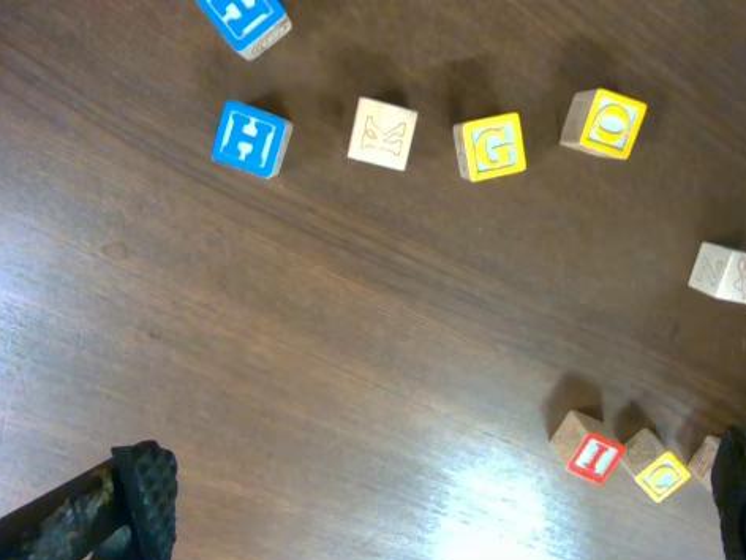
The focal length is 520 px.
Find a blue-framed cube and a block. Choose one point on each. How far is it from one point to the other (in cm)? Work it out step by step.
Blue-framed cube: pixel (250, 22), depth ≈ 23.9 cm
Block: pixel (255, 133), depth ≈ 25.2 cm
Offset in the image plane ≈ 4.8 cm
Depth offset = 25.2 - 23.9 = 1.3 cm
Total distance = √(offset in the image plane² + depth offset²) = √(4.8² + 1.3²) = 5.0 cm
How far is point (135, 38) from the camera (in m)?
0.261
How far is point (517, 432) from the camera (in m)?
0.353
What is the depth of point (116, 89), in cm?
26.6
